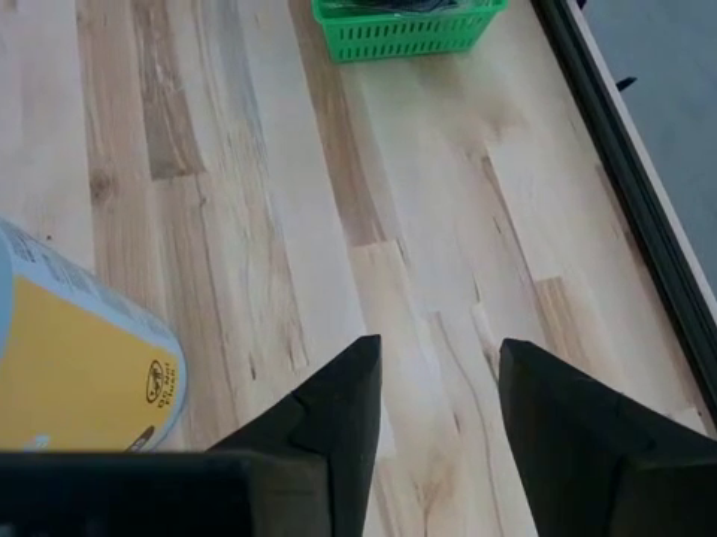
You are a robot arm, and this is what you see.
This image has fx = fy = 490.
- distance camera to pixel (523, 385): 9 cm.
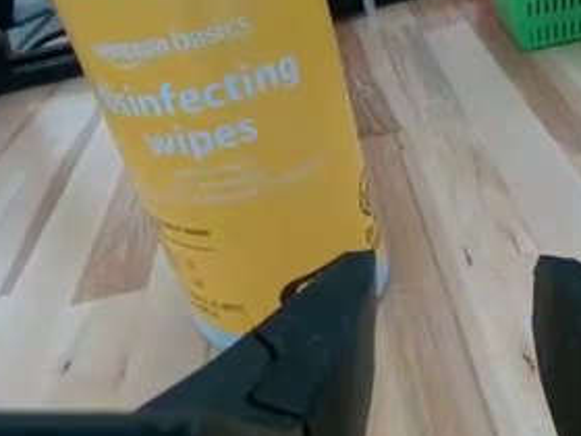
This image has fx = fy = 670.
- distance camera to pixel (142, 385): 35 cm.
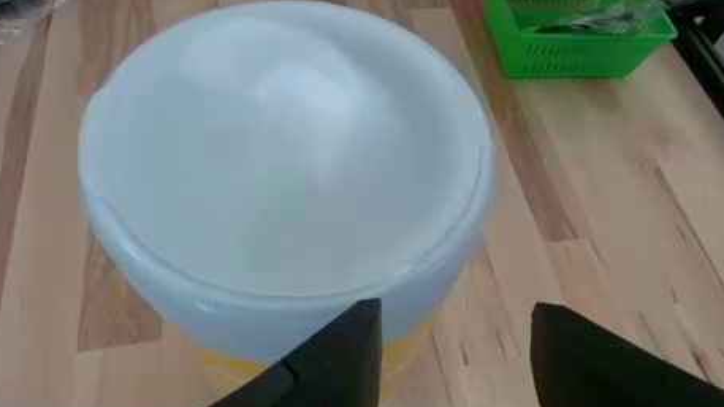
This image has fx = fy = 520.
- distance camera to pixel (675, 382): 6 cm.
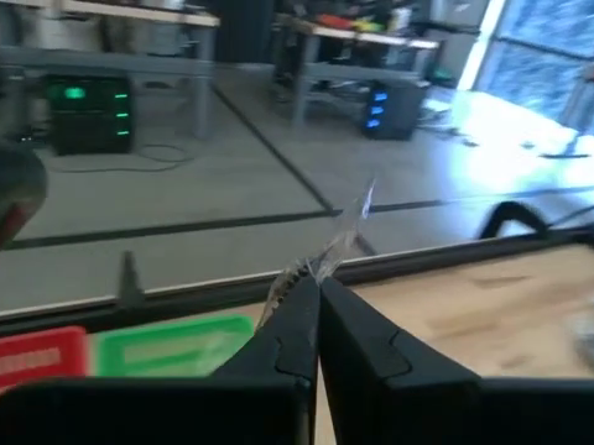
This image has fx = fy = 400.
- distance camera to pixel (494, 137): 444 cm.
